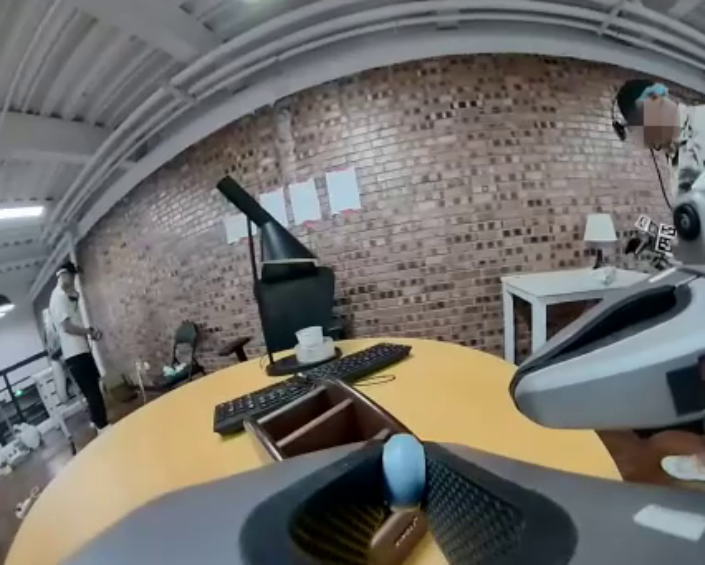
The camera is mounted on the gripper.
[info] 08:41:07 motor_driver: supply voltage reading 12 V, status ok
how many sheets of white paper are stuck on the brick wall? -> there are four sheets of paper on the wall.
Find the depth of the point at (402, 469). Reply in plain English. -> The camera is 3.4 inches from the point at (402, 469).
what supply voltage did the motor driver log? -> it logged a supply voltage of 12 V.
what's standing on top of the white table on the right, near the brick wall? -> a lamp with a white shade
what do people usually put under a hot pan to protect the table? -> a trivet or pot holder
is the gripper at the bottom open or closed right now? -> closed on an object
